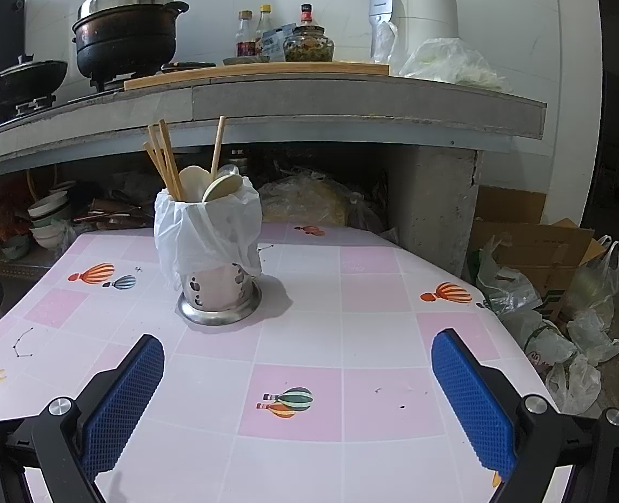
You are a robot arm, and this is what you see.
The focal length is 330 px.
Input: is point 433,432 nearer to camera compared to point 317,153
Reply YES or NO.
Output: YES.
Input: Of point 30,181 and point 165,289, which sits deeper in the scene?
Output: point 30,181
Input: How far into the scene is point 87,243, counting from the camera (millimetres)? Number only.
Output: 574
Input: Next, the distance between point 212,427 and point 30,181. Give it in millimetres. Number only.
Output: 1228
Input: Can you tell how far point 212,427 is from the camera (millimetres)? Number only.
Output: 275
